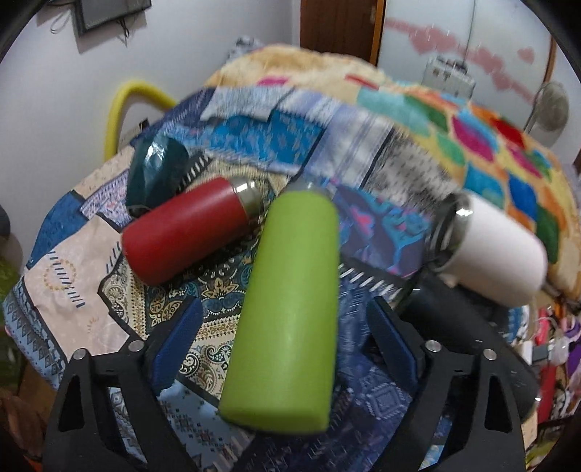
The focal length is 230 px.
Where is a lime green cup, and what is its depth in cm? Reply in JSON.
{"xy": [281, 367], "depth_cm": 9.1}
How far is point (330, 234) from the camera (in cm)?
15.5
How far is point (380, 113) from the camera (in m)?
0.377
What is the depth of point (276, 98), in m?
0.413
